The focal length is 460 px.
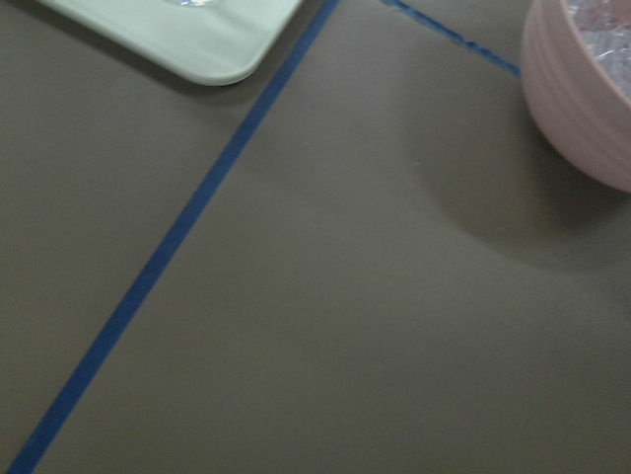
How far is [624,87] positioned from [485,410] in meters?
0.226

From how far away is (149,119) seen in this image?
27.9 centimetres

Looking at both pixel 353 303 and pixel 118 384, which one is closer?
pixel 118 384

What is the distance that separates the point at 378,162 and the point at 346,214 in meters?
0.045

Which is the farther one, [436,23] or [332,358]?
[436,23]

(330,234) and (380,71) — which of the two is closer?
(330,234)

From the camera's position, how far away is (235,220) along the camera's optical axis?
0.886ft

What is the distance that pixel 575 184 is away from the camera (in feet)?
1.092

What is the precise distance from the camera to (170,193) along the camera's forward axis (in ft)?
0.877

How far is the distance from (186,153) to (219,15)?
0.354 feet

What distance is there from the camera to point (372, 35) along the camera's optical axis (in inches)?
13.35

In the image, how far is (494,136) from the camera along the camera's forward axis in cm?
33.2

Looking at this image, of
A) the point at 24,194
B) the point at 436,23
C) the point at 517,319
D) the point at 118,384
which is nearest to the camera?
the point at 118,384

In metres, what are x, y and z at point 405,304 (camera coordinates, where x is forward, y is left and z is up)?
(0.275, -0.054, -0.039)

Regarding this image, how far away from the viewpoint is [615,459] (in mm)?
271

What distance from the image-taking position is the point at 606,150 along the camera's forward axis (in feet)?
0.887

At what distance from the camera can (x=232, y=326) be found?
0.250m

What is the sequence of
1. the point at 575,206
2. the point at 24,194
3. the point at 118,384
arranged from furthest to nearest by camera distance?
the point at 575,206, the point at 24,194, the point at 118,384

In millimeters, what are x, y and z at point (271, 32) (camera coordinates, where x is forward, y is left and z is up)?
(313, 30, 142)

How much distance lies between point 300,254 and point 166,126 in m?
0.113

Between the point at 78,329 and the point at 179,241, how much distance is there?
0.068 m

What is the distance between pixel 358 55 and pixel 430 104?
62 millimetres

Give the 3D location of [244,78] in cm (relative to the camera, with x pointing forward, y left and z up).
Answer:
(30.0, 4.7, 10.5)
